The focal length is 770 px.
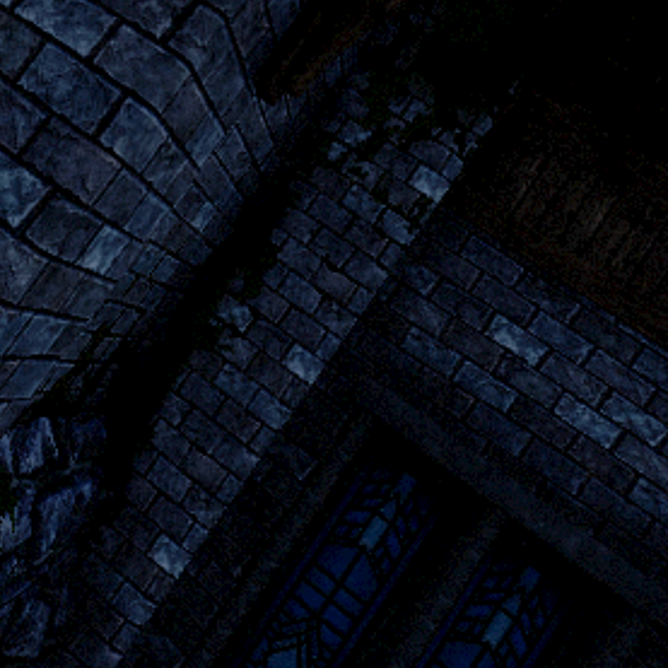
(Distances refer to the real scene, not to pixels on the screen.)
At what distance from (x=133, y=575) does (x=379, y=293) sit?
2459 millimetres

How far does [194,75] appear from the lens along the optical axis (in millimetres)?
2376

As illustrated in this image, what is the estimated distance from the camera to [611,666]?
5.31 m

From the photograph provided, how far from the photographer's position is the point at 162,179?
2.73 meters

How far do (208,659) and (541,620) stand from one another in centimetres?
224

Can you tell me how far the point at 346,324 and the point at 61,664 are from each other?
281 centimetres

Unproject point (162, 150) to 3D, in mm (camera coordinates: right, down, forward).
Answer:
(-599, -640, 2555)

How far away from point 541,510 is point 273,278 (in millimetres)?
2244

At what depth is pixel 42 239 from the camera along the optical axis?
2.26 meters

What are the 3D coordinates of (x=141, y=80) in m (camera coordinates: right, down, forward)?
(-0.61, -0.80, 2.27)

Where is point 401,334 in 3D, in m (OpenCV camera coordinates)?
(0.44, -0.05, 5.51)

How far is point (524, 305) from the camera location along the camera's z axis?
18.1 ft

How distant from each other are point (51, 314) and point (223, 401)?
104 inches

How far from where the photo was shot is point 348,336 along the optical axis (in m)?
5.52

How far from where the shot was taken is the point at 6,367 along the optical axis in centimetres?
258

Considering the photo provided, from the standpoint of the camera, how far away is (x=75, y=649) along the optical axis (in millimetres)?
5201

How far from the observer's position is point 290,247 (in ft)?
17.3
